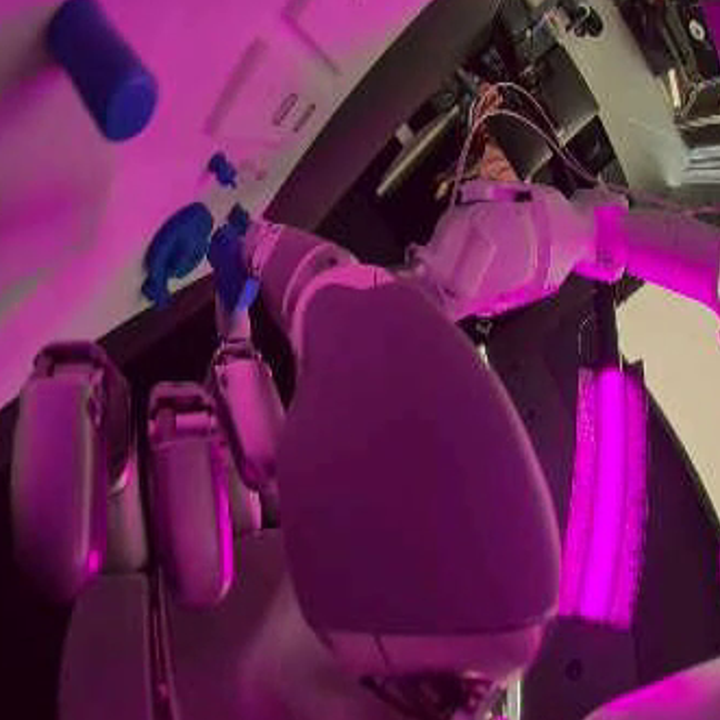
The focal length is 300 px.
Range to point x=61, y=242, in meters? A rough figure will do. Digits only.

0.09

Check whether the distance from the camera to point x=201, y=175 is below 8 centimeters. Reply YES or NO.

NO

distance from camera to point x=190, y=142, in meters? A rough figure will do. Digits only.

0.13

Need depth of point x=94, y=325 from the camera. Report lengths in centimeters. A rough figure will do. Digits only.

16

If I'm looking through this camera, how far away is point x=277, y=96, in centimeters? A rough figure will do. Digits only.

15

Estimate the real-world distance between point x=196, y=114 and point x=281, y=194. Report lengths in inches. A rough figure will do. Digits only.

9

